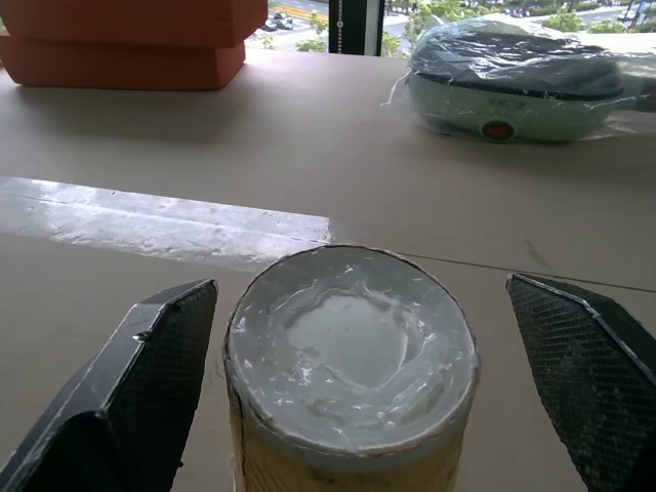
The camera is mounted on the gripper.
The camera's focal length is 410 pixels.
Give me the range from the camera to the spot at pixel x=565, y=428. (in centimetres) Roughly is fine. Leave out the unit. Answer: 8
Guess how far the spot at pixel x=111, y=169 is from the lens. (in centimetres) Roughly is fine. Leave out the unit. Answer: 30
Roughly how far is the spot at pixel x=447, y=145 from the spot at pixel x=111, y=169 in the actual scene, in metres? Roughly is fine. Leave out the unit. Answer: 0.27
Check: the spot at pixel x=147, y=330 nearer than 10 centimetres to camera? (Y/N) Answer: Y
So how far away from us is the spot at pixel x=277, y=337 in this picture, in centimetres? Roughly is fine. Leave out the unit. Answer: 8
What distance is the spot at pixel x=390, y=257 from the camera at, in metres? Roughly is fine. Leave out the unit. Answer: 0.10
